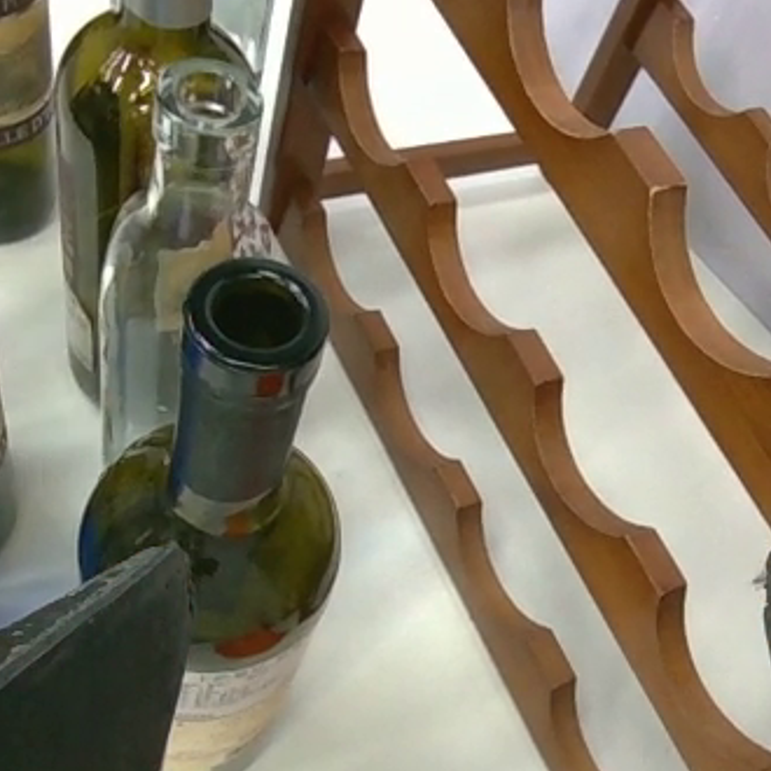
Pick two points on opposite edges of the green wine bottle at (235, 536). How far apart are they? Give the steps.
Real size ≈ 7.0 cm
Edge pixels: (99, 480), (335, 577)
Size in the image = √((335 - 99)² + (577 - 480)²) = 255 px
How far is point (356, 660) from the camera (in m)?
0.477
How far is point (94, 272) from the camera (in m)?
0.409
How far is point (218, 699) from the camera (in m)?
0.305
